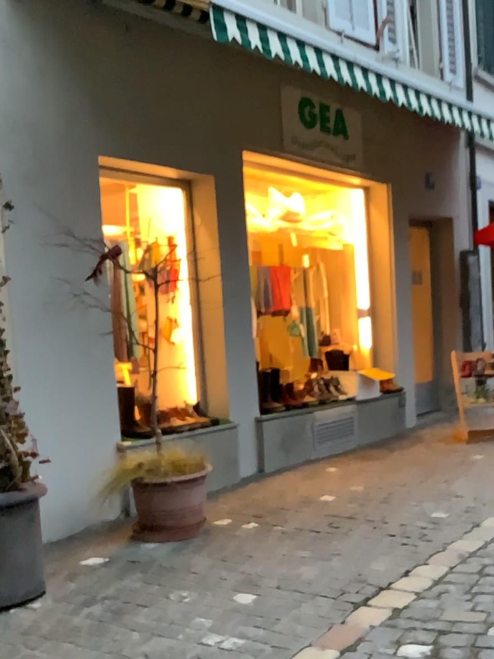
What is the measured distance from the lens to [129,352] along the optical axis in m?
4.84

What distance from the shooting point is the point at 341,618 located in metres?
3.54

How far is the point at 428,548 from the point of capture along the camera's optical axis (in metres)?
4.35

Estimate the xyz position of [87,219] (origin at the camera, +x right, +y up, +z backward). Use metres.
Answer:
(-0.87, 0.60, -4.98)

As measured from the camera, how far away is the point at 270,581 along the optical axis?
13.1ft

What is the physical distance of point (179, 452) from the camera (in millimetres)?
4906

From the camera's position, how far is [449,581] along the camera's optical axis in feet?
12.8

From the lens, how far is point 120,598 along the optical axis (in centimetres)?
392

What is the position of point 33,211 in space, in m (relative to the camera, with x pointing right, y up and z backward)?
(-1.13, 0.63, -4.84)

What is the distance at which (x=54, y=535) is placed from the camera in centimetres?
501

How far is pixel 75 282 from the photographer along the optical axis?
495cm
